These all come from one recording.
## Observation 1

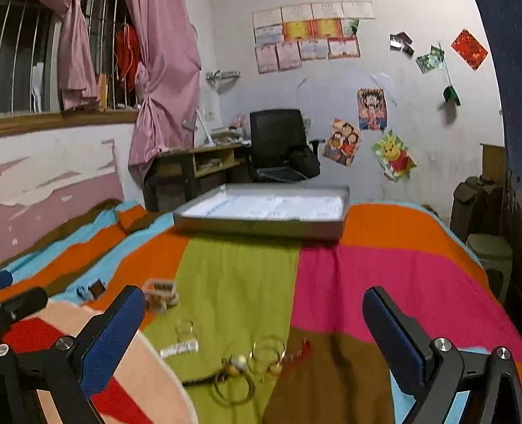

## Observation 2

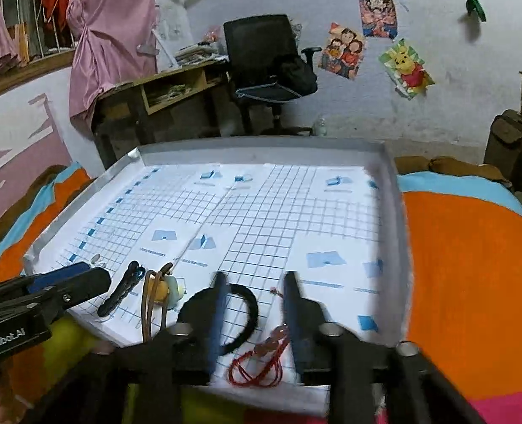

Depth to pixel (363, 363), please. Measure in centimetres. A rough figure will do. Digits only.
6
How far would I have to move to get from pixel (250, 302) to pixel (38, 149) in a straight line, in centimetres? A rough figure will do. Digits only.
113
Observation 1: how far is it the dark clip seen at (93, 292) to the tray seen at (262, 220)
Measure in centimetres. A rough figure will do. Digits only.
38
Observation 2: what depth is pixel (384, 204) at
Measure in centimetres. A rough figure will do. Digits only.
21
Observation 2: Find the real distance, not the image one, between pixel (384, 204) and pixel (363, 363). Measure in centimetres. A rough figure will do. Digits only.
17
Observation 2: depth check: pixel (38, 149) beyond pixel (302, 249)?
yes
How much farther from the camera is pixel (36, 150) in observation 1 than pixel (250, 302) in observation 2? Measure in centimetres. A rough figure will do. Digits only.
62
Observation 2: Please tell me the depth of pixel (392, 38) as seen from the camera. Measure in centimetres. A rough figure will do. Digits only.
132
